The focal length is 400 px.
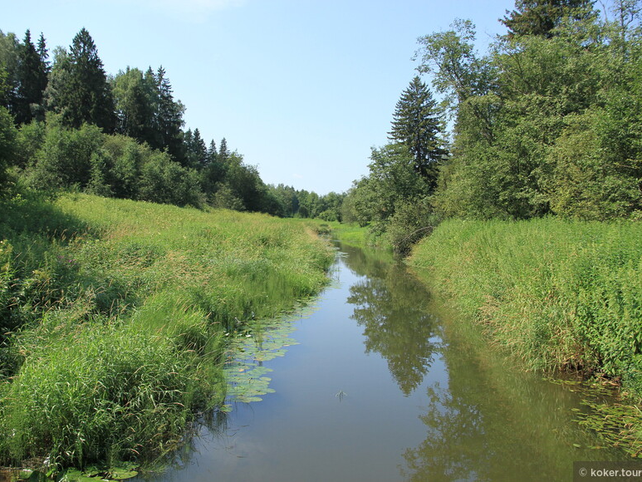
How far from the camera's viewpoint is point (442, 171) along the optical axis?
33835mm

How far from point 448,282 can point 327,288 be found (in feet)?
15.1

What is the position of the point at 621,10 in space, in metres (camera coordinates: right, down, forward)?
(13.47, -10.32, 17.95)

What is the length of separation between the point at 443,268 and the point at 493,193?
18.9 feet

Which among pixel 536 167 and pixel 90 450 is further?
pixel 536 167

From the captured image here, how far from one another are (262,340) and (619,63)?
16204mm

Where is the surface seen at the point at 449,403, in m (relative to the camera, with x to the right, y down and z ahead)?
(2.06, 2.60, 6.39)

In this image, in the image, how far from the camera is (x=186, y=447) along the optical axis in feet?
16.0

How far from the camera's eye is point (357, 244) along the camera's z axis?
4290cm

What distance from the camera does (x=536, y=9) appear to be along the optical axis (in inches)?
975

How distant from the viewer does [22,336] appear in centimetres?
525

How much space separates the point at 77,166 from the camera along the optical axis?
2871cm

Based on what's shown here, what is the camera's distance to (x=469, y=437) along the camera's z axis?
17.6ft

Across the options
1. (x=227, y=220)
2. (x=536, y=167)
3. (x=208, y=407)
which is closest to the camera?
(x=208, y=407)

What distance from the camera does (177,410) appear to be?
16.9 ft

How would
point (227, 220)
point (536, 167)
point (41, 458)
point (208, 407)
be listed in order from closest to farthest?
point (41, 458) → point (208, 407) → point (536, 167) → point (227, 220)

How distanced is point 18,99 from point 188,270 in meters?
49.8

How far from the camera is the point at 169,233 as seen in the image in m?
14.4

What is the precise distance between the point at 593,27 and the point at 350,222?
54.9 m

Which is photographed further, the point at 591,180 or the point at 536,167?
the point at 536,167

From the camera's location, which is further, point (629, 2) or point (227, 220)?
point (227, 220)

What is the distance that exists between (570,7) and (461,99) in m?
9.91

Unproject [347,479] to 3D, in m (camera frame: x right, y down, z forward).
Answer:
(0.30, 2.69, 4.49)
